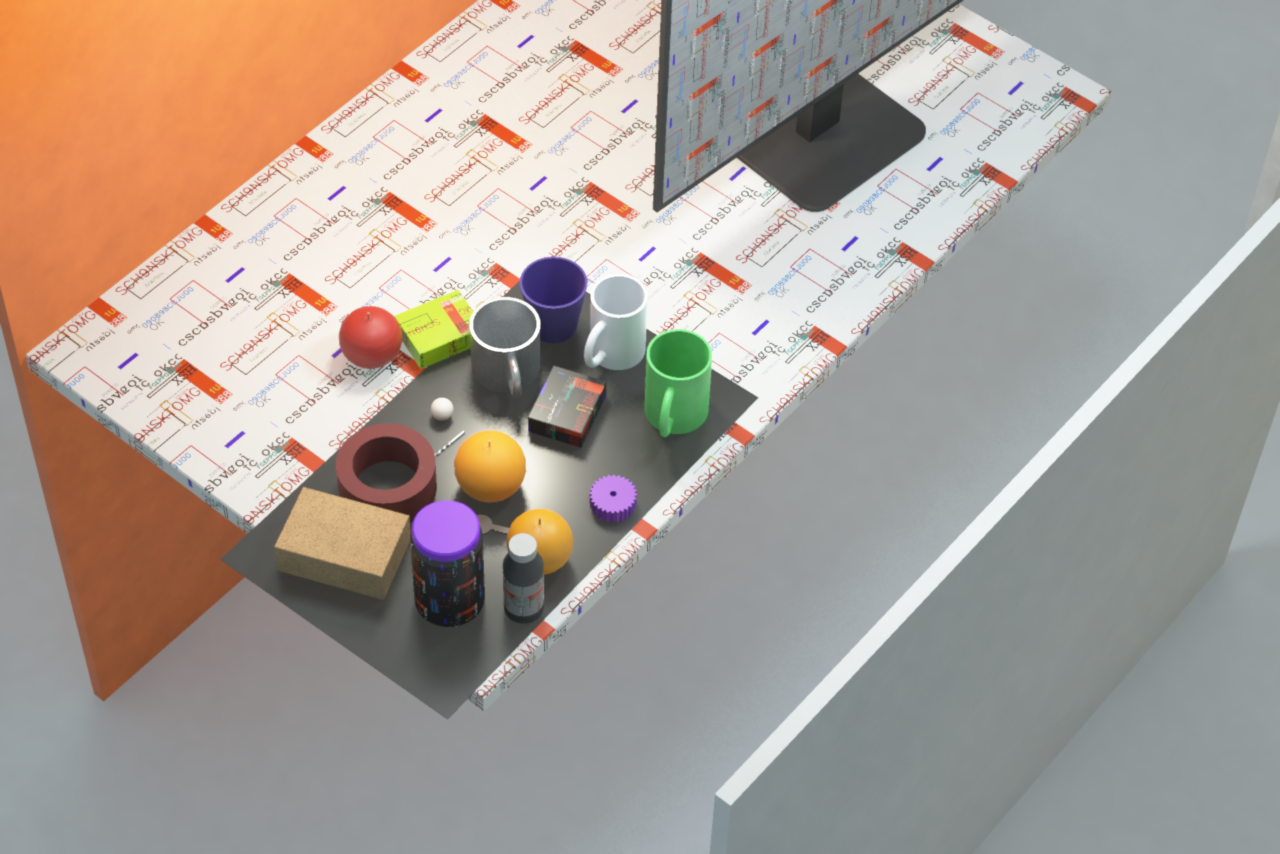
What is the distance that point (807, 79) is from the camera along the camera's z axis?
3365mm

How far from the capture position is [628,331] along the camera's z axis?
321.7 centimetres

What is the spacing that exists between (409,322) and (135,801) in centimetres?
91.9

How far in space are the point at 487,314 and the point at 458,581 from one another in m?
0.409

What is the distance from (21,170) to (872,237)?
1044 mm

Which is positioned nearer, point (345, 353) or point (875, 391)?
point (345, 353)

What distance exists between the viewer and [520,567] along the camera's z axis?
2.972 meters

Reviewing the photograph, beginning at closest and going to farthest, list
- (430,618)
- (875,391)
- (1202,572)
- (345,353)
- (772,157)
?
1. (430,618)
2. (345,353)
3. (772,157)
4. (1202,572)
5. (875,391)

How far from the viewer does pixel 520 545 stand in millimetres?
2965

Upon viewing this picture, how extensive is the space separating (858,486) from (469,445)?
1154 millimetres

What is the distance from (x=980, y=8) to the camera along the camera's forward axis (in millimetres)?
4771

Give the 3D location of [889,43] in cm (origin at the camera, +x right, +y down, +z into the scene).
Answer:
(31.6, -48.6, 346.2)

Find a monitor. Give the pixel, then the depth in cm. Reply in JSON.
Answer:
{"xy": [781, 93], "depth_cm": 333.9}

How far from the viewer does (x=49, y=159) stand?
121.90 inches

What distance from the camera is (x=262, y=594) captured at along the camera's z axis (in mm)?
3989

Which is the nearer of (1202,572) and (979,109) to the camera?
(979,109)

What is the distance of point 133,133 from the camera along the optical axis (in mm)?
3197

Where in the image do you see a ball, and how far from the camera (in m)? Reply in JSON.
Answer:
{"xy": [442, 409], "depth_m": 3.199}

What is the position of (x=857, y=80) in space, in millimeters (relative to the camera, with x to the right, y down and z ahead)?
(283, -452, 3563)
